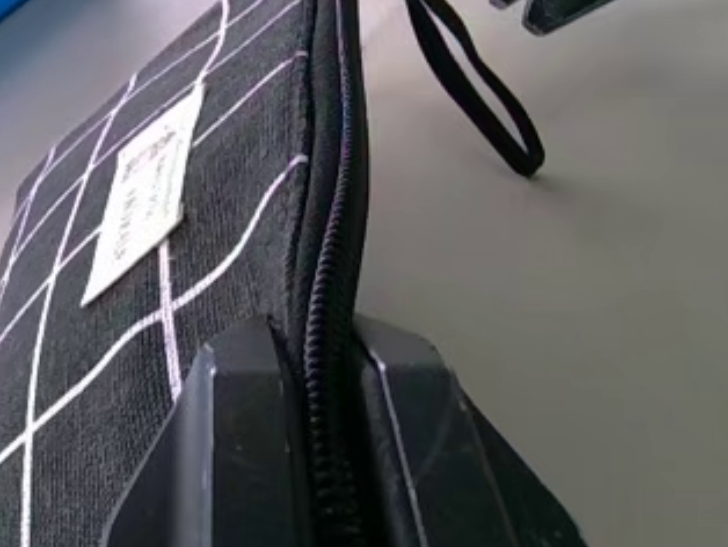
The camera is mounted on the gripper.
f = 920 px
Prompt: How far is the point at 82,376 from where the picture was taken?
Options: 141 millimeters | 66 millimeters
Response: 141 millimeters

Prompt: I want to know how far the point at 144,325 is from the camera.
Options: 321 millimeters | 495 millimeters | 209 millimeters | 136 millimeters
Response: 136 millimeters

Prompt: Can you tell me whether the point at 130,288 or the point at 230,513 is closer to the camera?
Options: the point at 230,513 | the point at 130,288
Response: the point at 230,513

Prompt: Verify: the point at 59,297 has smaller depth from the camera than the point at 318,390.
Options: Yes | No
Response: No

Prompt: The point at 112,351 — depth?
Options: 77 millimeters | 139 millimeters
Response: 139 millimeters

